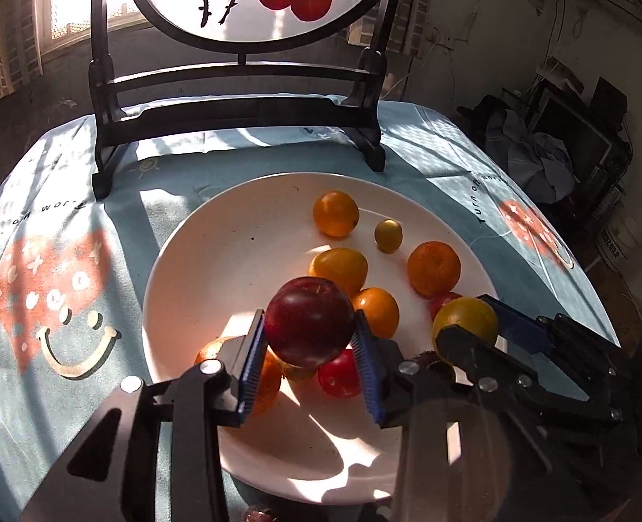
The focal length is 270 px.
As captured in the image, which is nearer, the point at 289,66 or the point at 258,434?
the point at 258,434

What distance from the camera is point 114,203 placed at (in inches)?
8.19

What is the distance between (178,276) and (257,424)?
10.7 centimetres

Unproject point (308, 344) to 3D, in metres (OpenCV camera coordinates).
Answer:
(-0.005, 0.031, 0.099)

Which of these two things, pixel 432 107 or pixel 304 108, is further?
pixel 432 107

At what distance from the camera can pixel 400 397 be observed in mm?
72

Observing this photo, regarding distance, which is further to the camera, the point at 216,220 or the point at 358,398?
the point at 216,220

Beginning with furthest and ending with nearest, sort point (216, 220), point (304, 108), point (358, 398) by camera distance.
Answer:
point (304, 108) → point (216, 220) → point (358, 398)

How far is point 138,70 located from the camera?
55.3 centimetres

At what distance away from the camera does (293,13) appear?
198mm

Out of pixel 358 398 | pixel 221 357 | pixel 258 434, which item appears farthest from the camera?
pixel 358 398

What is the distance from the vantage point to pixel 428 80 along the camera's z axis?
88.8 cm

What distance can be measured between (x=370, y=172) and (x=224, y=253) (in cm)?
22.2

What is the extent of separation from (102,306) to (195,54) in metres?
0.840

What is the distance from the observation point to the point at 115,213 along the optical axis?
7.84 inches

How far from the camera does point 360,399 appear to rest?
0.502 feet

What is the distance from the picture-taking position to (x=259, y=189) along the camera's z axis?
0.227 metres

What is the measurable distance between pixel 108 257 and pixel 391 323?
0.731 ft

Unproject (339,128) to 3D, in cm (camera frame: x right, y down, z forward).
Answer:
(3.1, -21.2, 40.0)

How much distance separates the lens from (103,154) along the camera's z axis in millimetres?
213

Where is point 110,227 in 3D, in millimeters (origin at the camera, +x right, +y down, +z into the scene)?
(-188, -27, 189)

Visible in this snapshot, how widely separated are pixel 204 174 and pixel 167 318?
0.171 metres

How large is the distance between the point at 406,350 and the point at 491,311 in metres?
0.075
